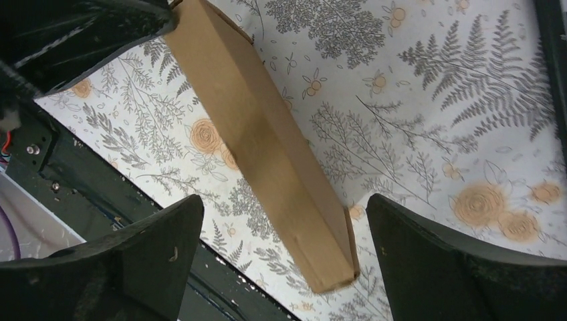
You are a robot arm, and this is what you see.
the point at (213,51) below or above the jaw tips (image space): above
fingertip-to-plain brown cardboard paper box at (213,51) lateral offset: left: 4.2 cm
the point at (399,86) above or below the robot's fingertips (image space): above
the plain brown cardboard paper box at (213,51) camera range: 16.8 cm
